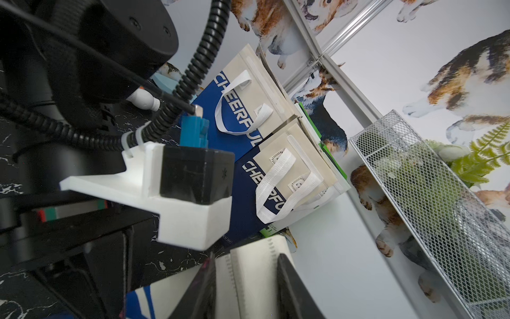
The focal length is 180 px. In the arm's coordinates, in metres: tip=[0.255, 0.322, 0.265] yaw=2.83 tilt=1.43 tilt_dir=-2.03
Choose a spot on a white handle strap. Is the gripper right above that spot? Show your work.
White handle strap: pixel (243, 80)
Where the gripper would land: (248, 263)
Error right in the picture ≈ 0.002 m
Error up in the picture ≈ 0.373 m
Picture right, in the arm's axes = (cos(yaw), sin(yaw)) = (cos(2.83), sin(2.83)) = (-0.952, 0.307)
Picture up, in the arm's axes = (-sin(yaw), cos(yaw)) = (-0.307, -0.952)
Move = error right × picture right + error up × picture up = 0.002 × (-0.952, 0.307) + 0.373 × (-0.307, -0.952) = (-0.116, -0.354) m
New position = tip + move = (0.255, 0.322) + (-0.116, -0.354) = (0.139, -0.032) m
Length of the move = √((-0.116)² + (-0.354)²) = 0.373 m
Lined up (within 0.02 m)? 0.373 ≥ 0.02, so no
